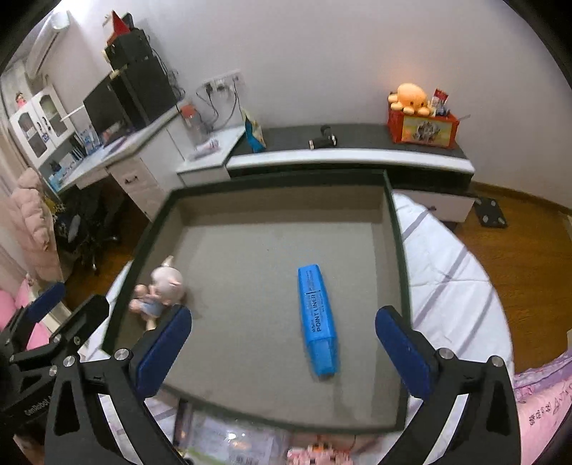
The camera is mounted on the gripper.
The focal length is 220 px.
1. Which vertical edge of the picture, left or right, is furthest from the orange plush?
left
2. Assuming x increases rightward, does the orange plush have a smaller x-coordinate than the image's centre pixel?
no
